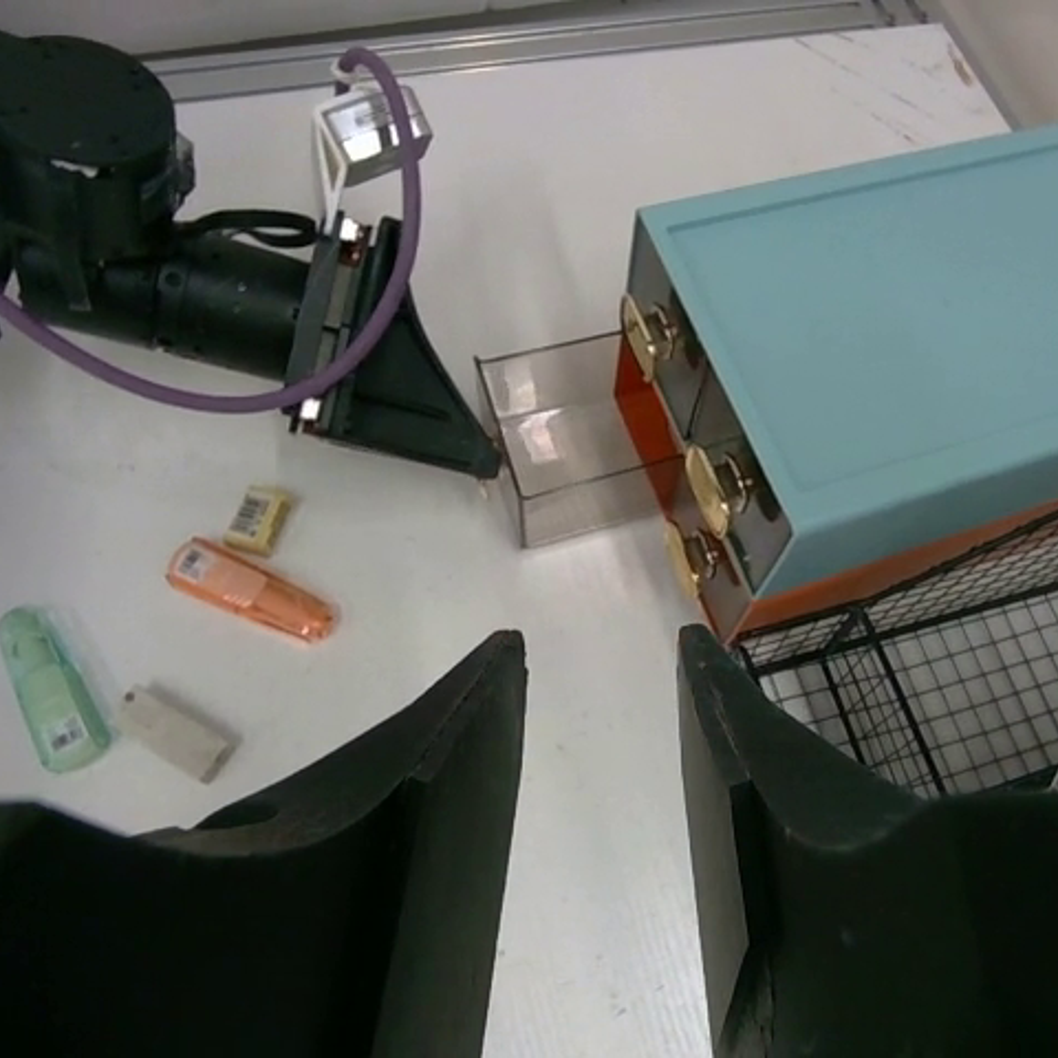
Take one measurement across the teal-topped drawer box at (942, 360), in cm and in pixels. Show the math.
Actual span ≈ 16.9 cm
Edge pixels: (874, 162), (997, 518)
Span in the image = √((997 − 874)² + (518 − 162)²) = 377 px
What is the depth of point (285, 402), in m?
0.354
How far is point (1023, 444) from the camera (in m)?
0.335
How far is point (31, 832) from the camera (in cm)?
3.3
